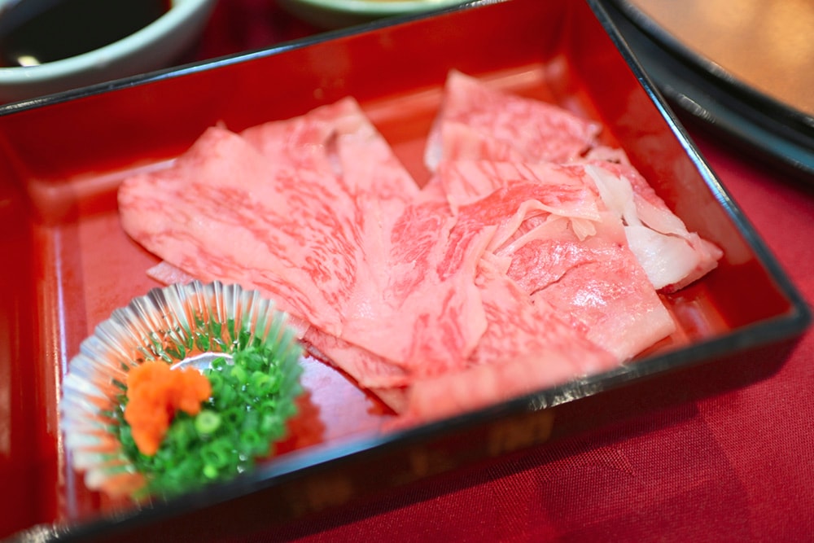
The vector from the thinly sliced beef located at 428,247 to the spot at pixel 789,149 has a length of 0.119 meters.
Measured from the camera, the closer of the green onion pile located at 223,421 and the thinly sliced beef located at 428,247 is the green onion pile.
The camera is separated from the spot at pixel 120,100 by 0.268 meters.
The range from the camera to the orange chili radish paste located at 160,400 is 0.201 meters.
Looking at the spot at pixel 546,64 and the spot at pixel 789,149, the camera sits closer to the spot at pixel 789,149.
